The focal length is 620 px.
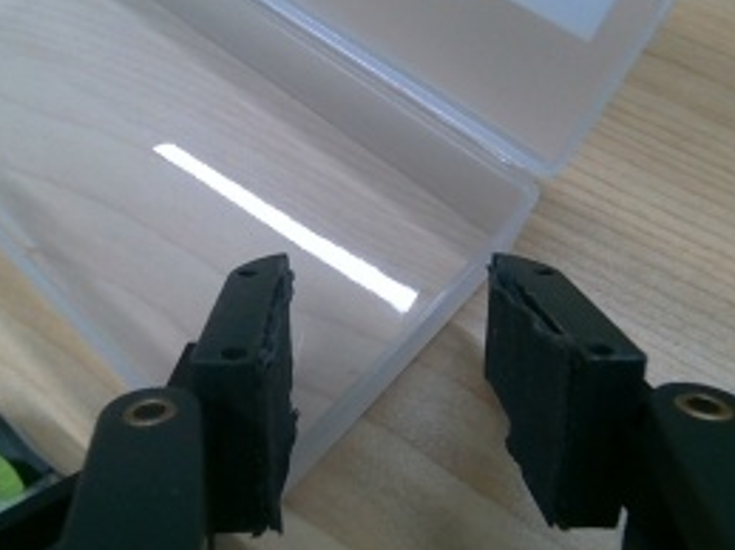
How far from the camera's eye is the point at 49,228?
12.6cm

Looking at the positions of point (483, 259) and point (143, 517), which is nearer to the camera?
point (143, 517)

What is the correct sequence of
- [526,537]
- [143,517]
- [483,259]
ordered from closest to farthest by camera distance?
[143,517] < [526,537] < [483,259]

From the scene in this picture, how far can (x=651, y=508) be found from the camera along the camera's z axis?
2.62 inches

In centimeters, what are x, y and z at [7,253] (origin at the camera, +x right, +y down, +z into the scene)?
(-7.4, -0.4, 12.3)

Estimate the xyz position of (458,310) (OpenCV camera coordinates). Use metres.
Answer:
(0.017, 0.007, 0.119)

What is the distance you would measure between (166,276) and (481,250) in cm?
6.2

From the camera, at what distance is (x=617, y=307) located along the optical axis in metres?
0.12

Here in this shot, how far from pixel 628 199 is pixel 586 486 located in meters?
0.08

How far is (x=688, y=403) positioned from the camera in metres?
0.07

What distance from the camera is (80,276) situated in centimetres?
12.1

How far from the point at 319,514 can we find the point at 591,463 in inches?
1.91

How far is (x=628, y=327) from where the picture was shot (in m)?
0.12

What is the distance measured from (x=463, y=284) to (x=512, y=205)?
0.80 inches

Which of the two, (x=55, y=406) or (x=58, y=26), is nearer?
(x=55, y=406)

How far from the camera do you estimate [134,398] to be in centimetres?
6.7

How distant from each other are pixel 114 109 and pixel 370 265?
0.237 feet

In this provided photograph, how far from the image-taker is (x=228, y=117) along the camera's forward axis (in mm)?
140

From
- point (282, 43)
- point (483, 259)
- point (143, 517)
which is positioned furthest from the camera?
point (282, 43)

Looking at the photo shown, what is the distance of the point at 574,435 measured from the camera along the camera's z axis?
0.233 ft

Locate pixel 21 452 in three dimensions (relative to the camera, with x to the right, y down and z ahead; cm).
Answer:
(-5.5, 2.8, 9.5)

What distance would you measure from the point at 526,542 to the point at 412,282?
0.162 ft

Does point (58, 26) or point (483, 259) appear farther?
point (58, 26)
